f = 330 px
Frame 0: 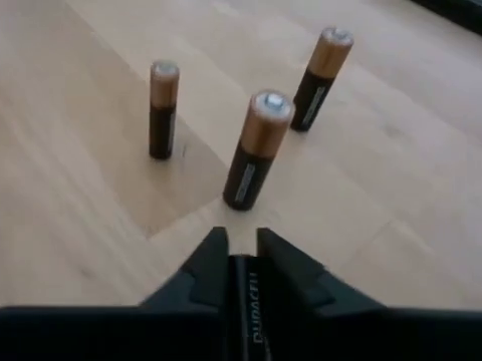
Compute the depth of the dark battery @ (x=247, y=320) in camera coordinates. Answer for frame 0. 8.7 centimeters.
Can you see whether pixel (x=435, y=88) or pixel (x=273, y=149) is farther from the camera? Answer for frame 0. Pixel (x=435, y=88).
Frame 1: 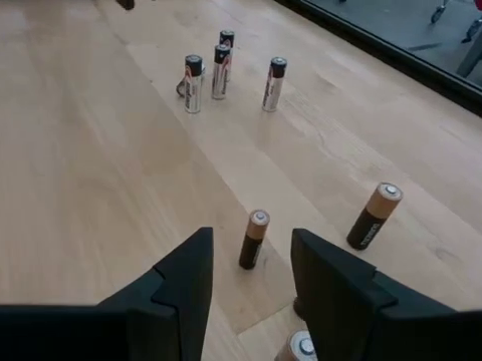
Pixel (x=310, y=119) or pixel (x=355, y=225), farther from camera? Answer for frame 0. Pixel (x=310, y=119).
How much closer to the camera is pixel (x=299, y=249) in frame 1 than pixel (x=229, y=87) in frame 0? 8.0 centimeters.
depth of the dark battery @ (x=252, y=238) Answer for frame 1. 16.5 centimeters.
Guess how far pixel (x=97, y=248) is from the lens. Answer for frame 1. 18.1 centimeters.
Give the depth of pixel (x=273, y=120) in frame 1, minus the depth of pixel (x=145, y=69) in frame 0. 12.2 centimeters.
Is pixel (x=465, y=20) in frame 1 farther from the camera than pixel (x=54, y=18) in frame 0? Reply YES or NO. YES.
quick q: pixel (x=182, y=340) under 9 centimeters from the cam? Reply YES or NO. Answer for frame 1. YES.
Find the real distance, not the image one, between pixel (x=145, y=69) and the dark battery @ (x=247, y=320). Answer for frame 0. 14.0 centimeters.
